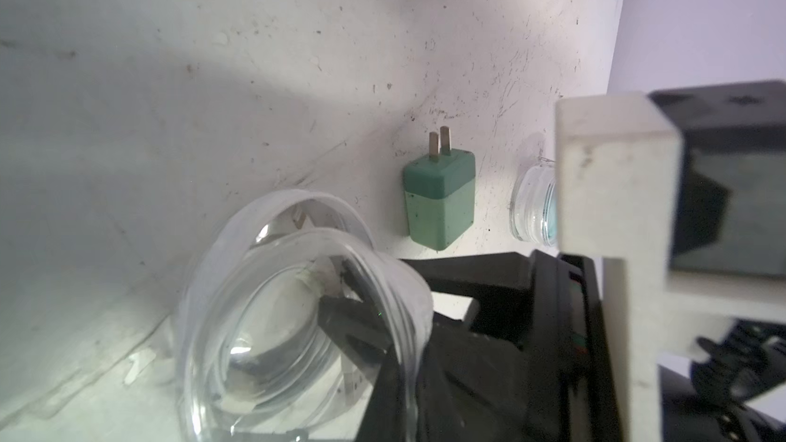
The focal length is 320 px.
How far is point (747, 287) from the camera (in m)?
0.062
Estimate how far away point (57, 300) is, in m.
0.082
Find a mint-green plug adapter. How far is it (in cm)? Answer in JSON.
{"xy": [439, 202], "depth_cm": 16.7}
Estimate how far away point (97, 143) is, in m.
0.083
